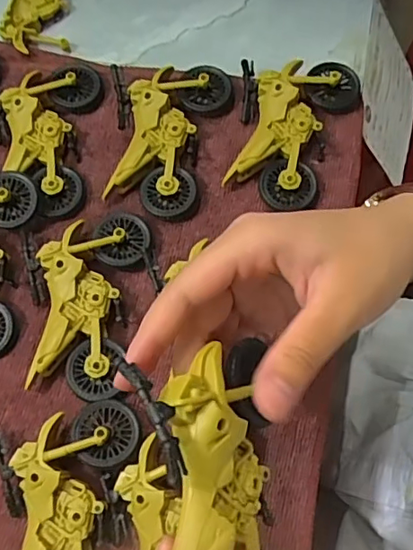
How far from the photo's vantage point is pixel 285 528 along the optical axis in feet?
0.934

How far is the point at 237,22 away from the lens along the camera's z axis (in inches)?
17.27

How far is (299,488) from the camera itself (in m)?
0.298

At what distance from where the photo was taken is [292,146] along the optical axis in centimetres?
36.5

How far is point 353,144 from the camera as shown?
1.257 feet

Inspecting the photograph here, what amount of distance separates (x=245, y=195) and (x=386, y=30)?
20.3cm

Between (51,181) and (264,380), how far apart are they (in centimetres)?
22.8

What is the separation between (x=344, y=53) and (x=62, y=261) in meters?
0.255

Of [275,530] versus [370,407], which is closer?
[275,530]

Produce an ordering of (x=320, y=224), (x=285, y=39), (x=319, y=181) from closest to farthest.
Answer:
(x=320, y=224) → (x=319, y=181) → (x=285, y=39)

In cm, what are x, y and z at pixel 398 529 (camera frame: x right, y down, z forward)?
(11.3, 15.0, 31.3)

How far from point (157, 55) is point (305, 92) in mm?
121

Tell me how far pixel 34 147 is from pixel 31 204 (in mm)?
43

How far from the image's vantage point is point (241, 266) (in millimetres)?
216

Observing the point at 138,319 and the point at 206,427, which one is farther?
the point at 138,319

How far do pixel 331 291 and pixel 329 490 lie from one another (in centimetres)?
23.9

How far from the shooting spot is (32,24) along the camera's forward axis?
1.411 feet

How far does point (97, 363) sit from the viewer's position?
1.031 feet

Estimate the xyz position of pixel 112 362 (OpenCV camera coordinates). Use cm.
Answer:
(-5.5, 5.1, 32.1)

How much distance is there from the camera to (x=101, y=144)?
38.9cm

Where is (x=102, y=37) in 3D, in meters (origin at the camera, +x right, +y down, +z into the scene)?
(-0.078, -0.178, 0.433)

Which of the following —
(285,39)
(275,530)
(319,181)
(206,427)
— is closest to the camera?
(206,427)

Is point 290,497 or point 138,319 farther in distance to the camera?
point 138,319
